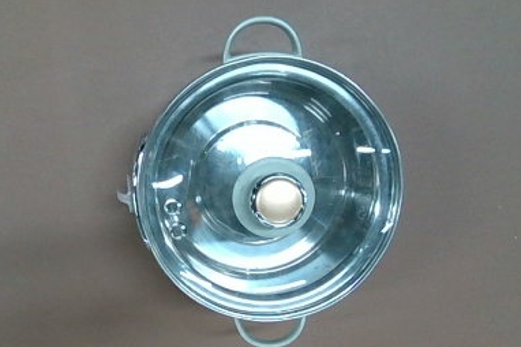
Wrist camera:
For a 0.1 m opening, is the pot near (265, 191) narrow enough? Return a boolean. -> false
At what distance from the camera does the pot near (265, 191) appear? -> 430 mm
